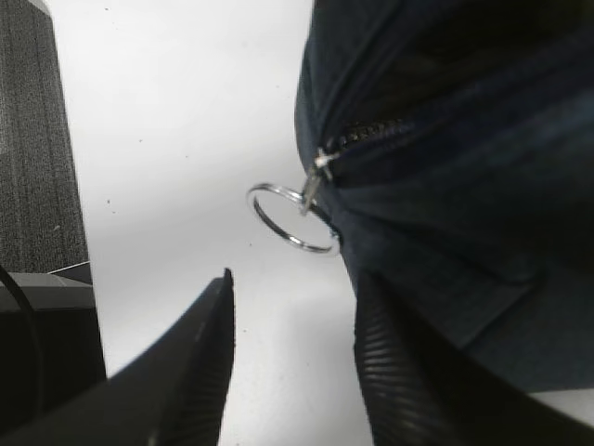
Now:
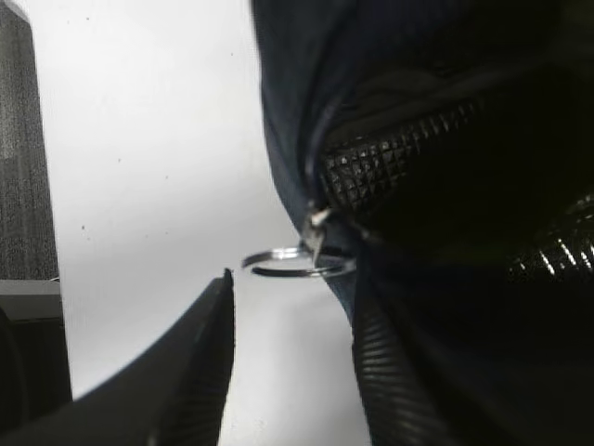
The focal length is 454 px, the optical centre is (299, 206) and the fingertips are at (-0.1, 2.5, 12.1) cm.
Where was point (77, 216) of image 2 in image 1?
[104, 193]
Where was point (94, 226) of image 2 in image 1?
[119, 202]
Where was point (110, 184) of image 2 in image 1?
[133, 163]
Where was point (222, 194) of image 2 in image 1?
[239, 171]
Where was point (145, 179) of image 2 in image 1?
[166, 158]
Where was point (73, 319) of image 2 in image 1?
[103, 295]
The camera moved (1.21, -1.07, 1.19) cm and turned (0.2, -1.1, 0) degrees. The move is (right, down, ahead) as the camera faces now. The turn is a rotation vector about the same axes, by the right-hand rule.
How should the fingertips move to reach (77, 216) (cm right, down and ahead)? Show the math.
Match in image 1: (104, 193)
Lens distortion: small
Without the rotation = (104, 193) rotated by (-0.2, 1.1, 0) degrees = (114, 195)
Parallax in x = 114 - 77 = 37 px
Pixels from centre = 114 - 299 = -185 px
Depth = (focal length × move right - pixels from centre × move ahead) / parallax = (454 × 1.21 - (-185) × 1.19) / 37 = (549.34 - (-220.15)) / 37 = 769.49 / 37 = 20.8 cm
Right of the camera = (x - centre x) × depth / focal length = (77 - 299) × 20.8 / 454 = -10.2 cm
Down from the camera = (y - centre y) × depth / focal length = (216 - 206) × 20.8 / 454 = 0.5 cm
Offset = (right, down, depth) - fingertips = (-10.2, 0.5, 20.8) - (-0.1, 2.5, 12.1) = (-10.1, -2.0, 8.7) cm
Would the fingertips close on that exact spot? no
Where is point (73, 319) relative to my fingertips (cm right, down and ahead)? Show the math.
Match in image 1: (103, 295)
Lens distortion: small
Without the rotation = (103, 295) rotated by (-0.2, 1.1, 0) degrees = (113, 296)
Parallax in x = 113 - 73 = 40 px
Pixels from centre = 113 - 299 = -186 px
Depth = (focal length × move right - pixels from centre × move ahead) / parallax = (454 × 1.21 - (-186) × 1.19) / 40 = (549.34 - (-221.34)) / 40 = 770.68 / 40 = 19.3 cm
Right of the camera ≈ -9.4 cm
Down from the camera ≈ 4.7 cm
Offset = (right, down, depth) - fingertips = (-9.4, 4.7, 19.3) - (-0.1, 2.5, 12.1) = (-9.3, 2.2, 7.2) cm
Would the fingertips close on that exact spot? no
